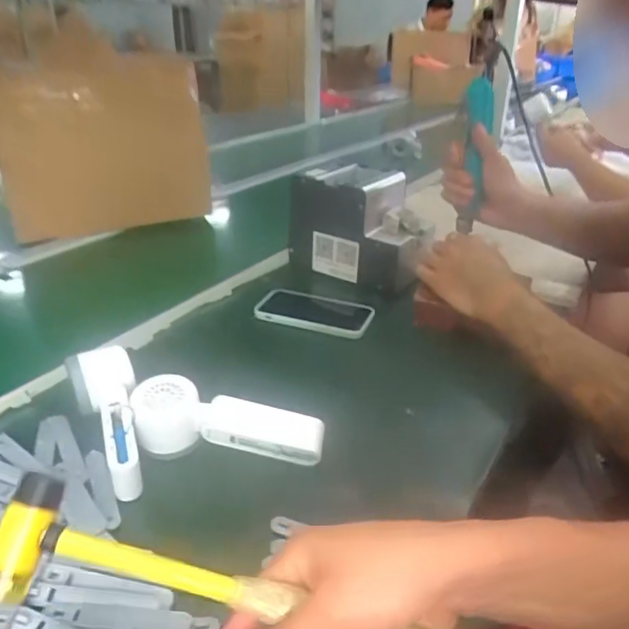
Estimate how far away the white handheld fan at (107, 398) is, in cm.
50.1
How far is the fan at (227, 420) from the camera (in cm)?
50.7
